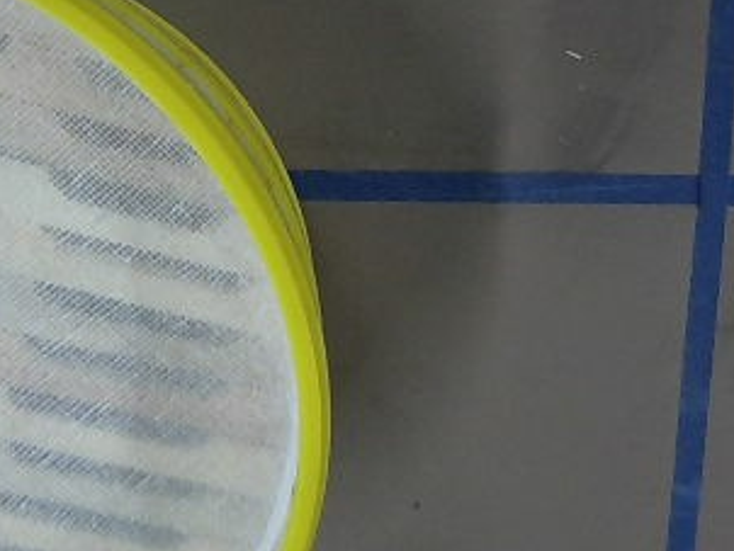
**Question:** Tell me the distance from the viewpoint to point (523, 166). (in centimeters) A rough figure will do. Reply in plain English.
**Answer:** In camera coordinates, point (523, 166) has a depth of 36 centimetres.

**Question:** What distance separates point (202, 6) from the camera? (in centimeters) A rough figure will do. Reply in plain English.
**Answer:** The camera sees point (202, 6) at a depth of 34 centimetres.

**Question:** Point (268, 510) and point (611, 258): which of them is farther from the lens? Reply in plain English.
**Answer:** Of point (268, 510) and point (611, 258), the one sitting further away is point (611, 258).

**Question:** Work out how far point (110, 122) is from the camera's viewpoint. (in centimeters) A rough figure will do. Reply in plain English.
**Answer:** From the lens, point (110, 122) is about 26 centimetres away.

